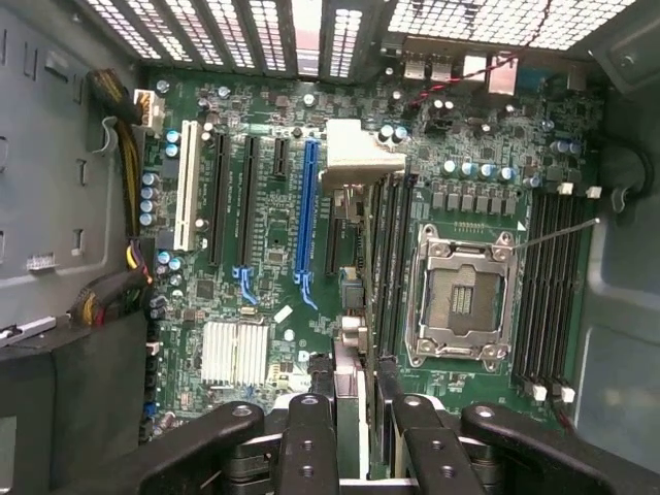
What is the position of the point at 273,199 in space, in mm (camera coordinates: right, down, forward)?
(-38, -37, 282)

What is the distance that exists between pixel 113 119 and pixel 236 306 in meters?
0.140

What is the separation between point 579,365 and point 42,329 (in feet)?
1.106

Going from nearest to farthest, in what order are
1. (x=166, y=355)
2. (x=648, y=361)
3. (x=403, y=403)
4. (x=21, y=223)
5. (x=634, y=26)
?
(x=403, y=403) < (x=21, y=223) < (x=634, y=26) < (x=648, y=361) < (x=166, y=355)

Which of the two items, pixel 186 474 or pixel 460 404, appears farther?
pixel 460 404

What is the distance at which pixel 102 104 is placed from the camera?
215mm

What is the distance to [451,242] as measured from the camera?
28.5 cm

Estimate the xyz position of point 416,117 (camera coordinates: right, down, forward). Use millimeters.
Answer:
(61, -95, 283)

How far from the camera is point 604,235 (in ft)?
0.931

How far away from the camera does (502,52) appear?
25.3cm

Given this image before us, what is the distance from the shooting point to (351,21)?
0.195 metres

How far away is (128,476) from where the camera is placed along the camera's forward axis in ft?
0.248

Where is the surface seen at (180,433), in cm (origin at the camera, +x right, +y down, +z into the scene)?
(-3.4, 4.2, 9.3)

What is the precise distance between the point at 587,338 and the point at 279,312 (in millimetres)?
221

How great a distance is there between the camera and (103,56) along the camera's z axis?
0.755 feet

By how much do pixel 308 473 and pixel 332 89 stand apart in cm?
25.6

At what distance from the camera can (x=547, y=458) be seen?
3.50 inches

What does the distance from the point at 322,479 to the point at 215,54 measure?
248 mm

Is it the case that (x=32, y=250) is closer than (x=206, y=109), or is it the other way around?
(x=32, y=250)

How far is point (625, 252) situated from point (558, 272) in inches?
1.66

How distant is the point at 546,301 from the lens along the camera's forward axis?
29.3 centimetres

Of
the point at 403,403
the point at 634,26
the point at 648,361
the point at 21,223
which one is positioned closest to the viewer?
the point at 403,403

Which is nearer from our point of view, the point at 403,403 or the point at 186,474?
the point at 186,474
